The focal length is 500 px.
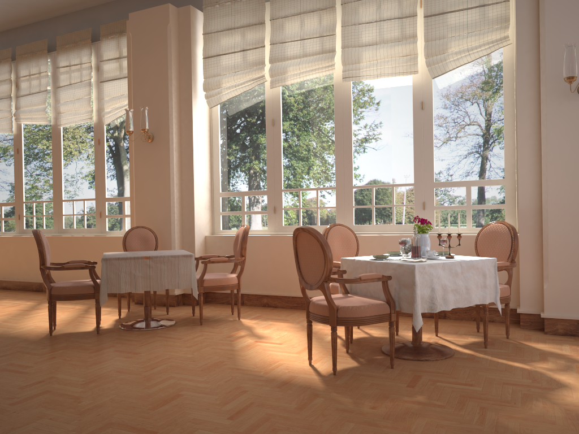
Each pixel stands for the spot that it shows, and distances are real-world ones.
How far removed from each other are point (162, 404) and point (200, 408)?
8.8 inches

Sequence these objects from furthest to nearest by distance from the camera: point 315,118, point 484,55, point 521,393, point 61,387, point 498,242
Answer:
point 315,118, point 484,55, point 498,242, point 61,387, point 521,393

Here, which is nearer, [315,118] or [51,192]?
[315,118]

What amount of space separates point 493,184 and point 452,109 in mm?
823

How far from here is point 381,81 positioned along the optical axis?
16.9 ft

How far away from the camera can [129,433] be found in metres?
2.31

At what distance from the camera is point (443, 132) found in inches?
193

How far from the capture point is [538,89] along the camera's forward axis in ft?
13.8

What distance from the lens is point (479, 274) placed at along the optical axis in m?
3.40

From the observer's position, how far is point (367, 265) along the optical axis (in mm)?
3497

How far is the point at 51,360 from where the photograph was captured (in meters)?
3.57

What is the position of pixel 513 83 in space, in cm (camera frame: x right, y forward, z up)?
(206, 461, 128)

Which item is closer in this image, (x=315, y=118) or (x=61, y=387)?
(x=61, y=387)

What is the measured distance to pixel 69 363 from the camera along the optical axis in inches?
138

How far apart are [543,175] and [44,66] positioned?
6707 mm

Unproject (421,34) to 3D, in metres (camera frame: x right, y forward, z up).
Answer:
(1.31, 4.96, 1.87)

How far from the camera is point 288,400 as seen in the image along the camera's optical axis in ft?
8.84

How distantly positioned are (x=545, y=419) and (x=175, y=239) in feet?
13.9

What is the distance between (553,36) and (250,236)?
136 inches

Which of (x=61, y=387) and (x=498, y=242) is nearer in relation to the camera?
(x=61, y=387)

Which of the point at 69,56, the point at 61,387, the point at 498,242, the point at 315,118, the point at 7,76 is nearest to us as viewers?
the point at 61,387

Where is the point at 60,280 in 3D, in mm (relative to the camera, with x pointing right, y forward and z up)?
(-3193, 6999, -795)

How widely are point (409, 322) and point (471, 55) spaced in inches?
99.0
